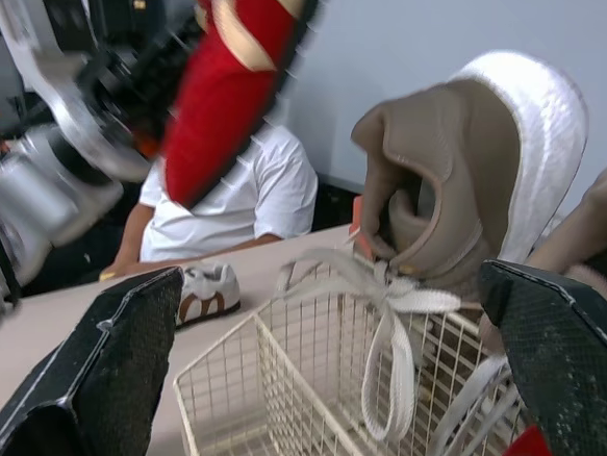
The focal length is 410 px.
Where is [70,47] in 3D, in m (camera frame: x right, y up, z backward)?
(-0.123, 0.095, -0.212)

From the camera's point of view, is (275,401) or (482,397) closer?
(482,397)

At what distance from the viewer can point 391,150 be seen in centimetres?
20.3

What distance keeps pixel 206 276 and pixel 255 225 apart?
424 mm

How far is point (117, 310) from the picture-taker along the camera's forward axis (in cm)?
6.9

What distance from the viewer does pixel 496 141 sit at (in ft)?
0.69

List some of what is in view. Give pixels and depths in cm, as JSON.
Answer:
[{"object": "person", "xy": [277, 195], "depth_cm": 93.5}, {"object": "little white shoe", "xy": [209, 290], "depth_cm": 51.6}]

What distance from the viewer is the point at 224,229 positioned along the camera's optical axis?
970 millimetres

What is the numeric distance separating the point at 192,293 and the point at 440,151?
38.7 cm

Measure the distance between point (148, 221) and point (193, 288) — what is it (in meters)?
0.56

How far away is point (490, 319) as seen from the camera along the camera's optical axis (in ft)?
0.32

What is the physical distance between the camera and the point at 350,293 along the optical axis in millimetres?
250

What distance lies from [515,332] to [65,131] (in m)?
0.23

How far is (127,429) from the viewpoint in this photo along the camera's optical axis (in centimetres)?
6.7

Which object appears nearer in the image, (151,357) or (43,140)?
(151,357)

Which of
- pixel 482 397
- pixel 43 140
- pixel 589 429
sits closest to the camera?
pixel 589 429

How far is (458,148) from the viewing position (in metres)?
0.20

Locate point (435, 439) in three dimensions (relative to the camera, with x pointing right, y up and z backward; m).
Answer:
(0.060, -0.096, -0.183)
